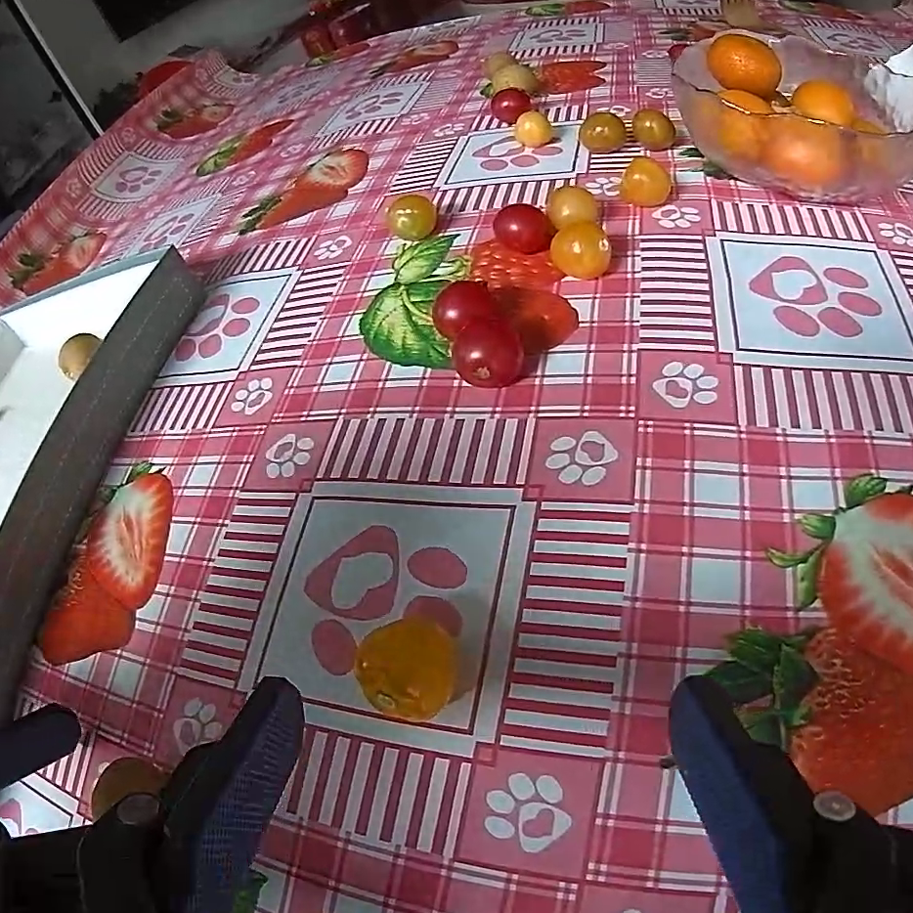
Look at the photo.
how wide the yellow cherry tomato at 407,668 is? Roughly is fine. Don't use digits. twenty-four millimetres
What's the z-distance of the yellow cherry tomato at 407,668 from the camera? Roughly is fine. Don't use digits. one hundred twenty-eight millimetres
